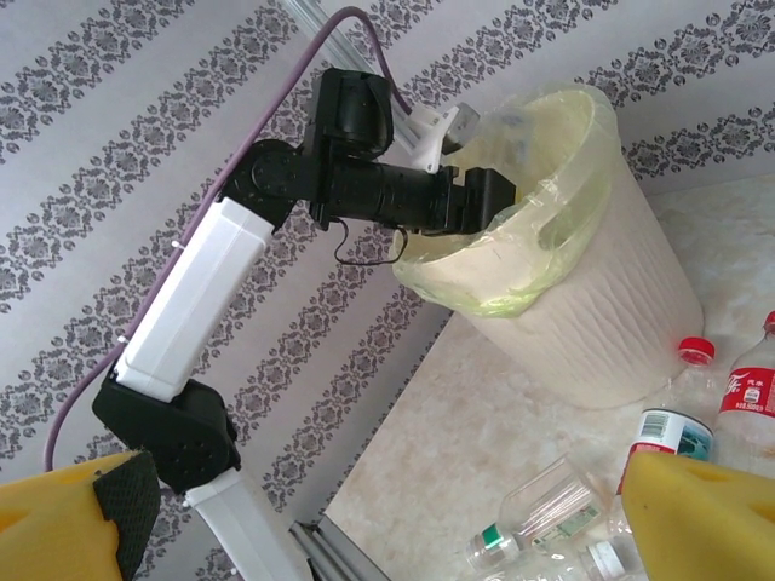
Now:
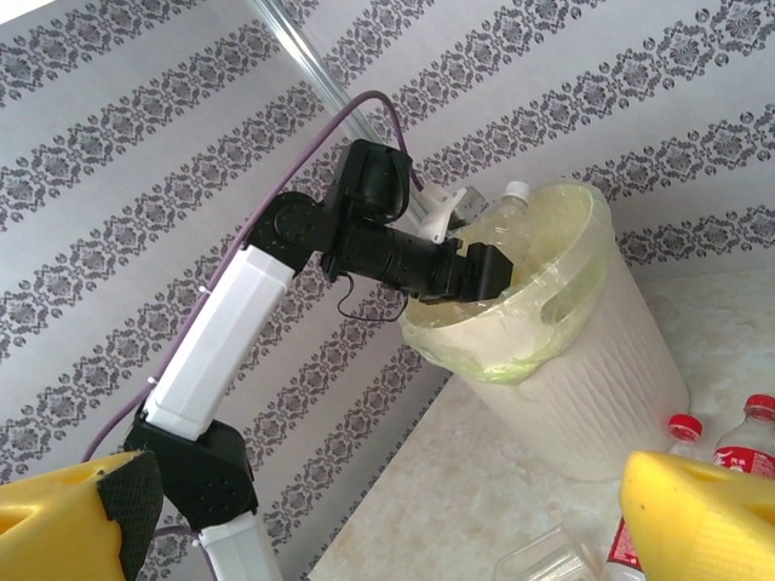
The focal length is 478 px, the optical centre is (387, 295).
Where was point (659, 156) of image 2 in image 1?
[672, 49]
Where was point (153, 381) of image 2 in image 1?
[124, 341]
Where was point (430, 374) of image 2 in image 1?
[434, 308]
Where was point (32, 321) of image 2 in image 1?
[13, 286]
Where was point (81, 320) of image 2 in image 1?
[65, 281]
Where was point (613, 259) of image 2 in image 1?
[618, 172]
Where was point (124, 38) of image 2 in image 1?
out of view
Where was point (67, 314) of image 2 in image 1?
[48, 276]
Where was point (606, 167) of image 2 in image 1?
[612, 68]
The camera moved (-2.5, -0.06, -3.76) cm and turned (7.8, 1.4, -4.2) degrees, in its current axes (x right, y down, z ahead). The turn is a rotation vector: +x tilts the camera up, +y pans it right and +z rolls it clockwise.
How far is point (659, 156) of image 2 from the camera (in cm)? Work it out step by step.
In image 1: (672, 49)
Lens distortion: small
Without the rotation = (672, 49) rotated by (-7.8, -1.4, 4.2) degrees = (655, 148)
Parallax in y = 148 − 156 = -8 px, too small to triangulate
Depth ≈ 66.5 cm
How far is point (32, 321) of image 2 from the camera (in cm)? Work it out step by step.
In image 1: (13, 286)
Lens distortion: small
Without the rotation = (13, 286) rotated by (-7.8, -1.4, 4.2) degrees = (-8, 323)
Parallax in x = -8 − 32 = -40 px
Pixels from centre = -8 − 387 = -395 px
Depth = (focal length × move right − pixels from centre × move ahead) ÷ parallax = (478 × (-2.5) − (-395) × (-3.76)) ÷ (-40) = (-1195 − 1485.2) ÷ (-40) = -2680.2 ÷ (-40) = 67.0 cm
